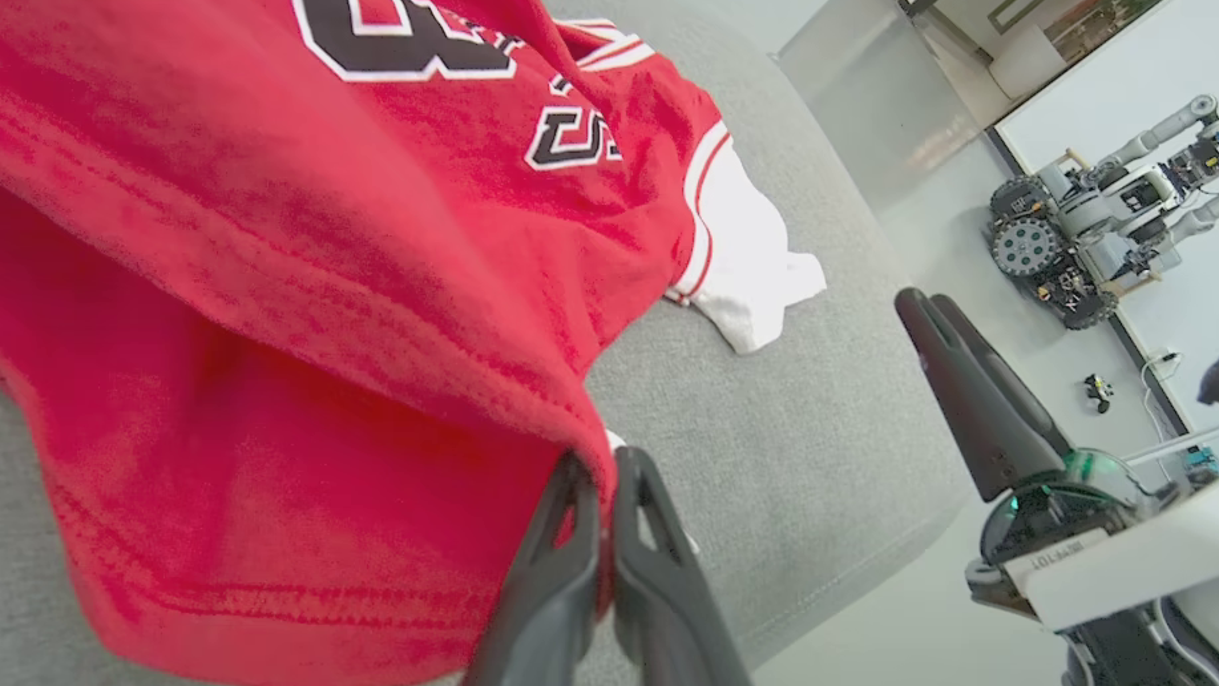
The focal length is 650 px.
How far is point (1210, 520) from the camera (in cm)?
17.0
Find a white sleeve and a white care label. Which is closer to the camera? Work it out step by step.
White sleeve: at (747, 278), depth ≈ 33.8 cm
White care label: at (1060, 551), depth ≈ 19.4 cm
Comparison: 19.4 < 33.8
Closer to the camera: white care label
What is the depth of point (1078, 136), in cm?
315.6
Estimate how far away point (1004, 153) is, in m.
3.396
